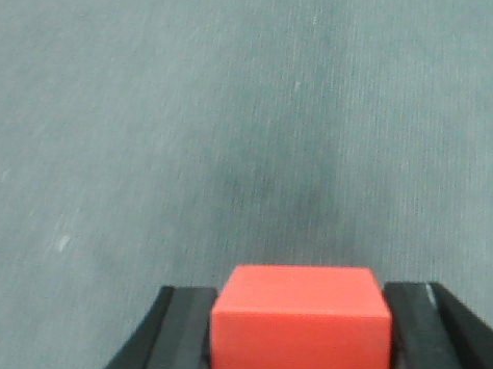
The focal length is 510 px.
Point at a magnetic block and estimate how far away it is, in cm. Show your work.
Position in the image: (302, 333)
Edge pixels: (211, 356), (389, 356)
Size in pixels = 389 − 211 = 178 px
Real size ≈ 3.3 cm
Depth = focal length × real size / size in pixels = 510 × 3.3 / 178 = 9.5 cm
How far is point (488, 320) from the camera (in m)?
0.27
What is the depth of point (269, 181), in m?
0.27
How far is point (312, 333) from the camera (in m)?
0.10
